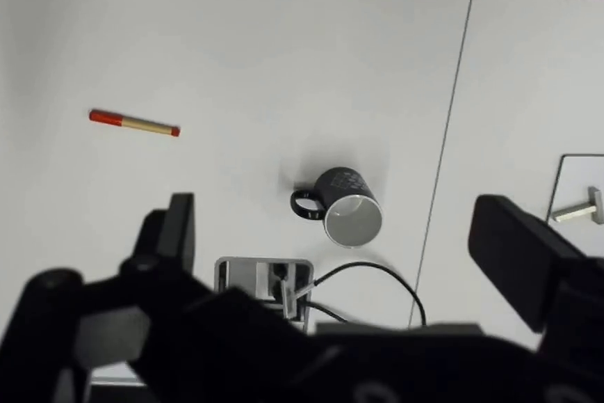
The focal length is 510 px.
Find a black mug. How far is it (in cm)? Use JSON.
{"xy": [349, 212], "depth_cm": 73.0}
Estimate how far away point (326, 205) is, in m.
0.70
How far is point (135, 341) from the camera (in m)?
0.11
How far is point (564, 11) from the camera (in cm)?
68.4
